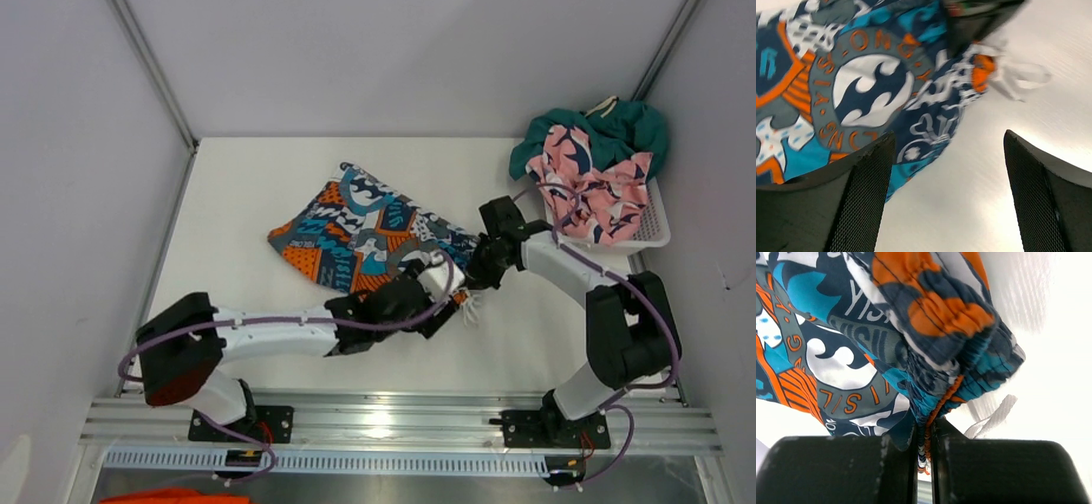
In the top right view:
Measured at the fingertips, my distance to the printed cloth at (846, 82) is 18cm.
